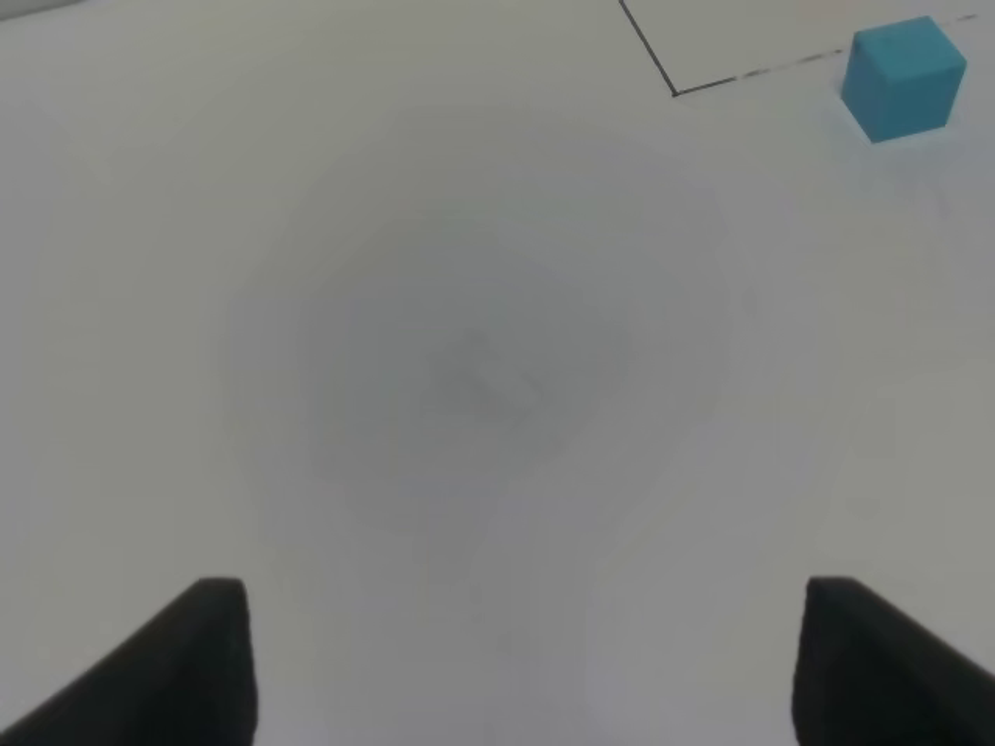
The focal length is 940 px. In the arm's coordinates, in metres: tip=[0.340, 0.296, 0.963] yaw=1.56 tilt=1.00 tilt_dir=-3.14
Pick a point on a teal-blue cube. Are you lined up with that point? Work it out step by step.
Teal-blue cube: at (907, 69)
Going straight down, the gripper lands: below the picture
Error right in the picture ≈ 0.174 m
Error up in the picture ≈ 0.306 m
Picture right, in the arm's axes = (cos(yaw), sin(yaw)) = (cos(1.56), sin(1.56)) = (0.011, 1.000)
Picture up, in the arm's axes = (-sin(yaw), cos(yaw)) = (-1.000, 0.011)
Move = error right × picture right + error up × picture up = 0.174 × (0.011, 1.000) + 0.306 × (-1.000, 0.011) = (-0.304, 0.177) m
New position = tip + move = (0.340, 0.296) + (-0.304, 0.177) = (0.036, 0.473) m
Distance to move = √((-0.304)² + 0.177²) = 0.352 m
Lined up (within 0.02 m)? 0.352 ≥ 0.02, so no
